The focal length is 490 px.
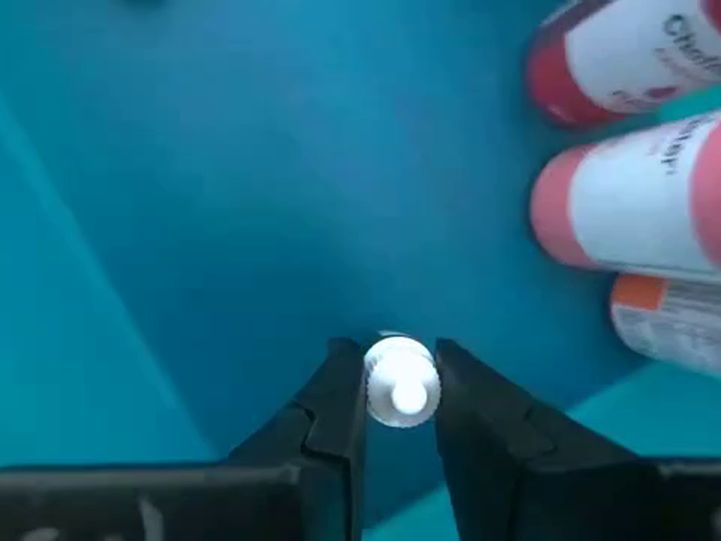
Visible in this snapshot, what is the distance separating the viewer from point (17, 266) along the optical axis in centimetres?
13.0

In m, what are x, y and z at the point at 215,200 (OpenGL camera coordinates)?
(-0.041, 0.020, -0.137)

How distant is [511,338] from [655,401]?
47mm

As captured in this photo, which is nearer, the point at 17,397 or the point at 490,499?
the point at 490,499

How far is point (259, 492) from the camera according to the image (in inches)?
1.41

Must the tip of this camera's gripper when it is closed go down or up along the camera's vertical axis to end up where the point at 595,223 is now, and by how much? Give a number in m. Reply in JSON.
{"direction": "up", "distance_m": 0.031}

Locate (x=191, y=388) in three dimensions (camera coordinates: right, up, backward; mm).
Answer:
(-48, -34, -139)

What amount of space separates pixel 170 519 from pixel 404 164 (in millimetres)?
123

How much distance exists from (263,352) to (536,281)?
8.7 centimetres

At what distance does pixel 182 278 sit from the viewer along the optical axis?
13.7 cm

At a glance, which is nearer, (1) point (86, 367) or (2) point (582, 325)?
(1) point (86, 367)

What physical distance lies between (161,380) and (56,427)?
31mm

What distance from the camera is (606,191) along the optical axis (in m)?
0.122

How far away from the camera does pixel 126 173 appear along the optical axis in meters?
0.133

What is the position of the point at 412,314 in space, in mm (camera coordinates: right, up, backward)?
(16, -13, -149)

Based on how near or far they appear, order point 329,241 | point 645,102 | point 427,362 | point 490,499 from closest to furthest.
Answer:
point 490,499 → point 427,362 → point 645,102 → point 329,241

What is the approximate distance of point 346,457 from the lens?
0.061 meters

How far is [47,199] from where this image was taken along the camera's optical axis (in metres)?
0.130

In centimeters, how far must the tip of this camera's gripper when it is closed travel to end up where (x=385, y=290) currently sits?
4.0

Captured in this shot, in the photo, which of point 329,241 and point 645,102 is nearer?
point 645,102

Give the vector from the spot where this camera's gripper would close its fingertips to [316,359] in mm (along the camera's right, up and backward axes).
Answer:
(-21, -7, -36)

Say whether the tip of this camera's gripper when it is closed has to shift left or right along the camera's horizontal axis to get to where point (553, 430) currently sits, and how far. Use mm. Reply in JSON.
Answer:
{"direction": "right", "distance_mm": 18}

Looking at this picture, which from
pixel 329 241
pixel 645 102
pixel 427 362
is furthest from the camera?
pixel 329 241

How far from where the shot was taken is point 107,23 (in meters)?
0.130

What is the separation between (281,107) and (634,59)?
0.291ft

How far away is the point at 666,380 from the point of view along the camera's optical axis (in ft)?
0.506

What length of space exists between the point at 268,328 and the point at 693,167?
109mm
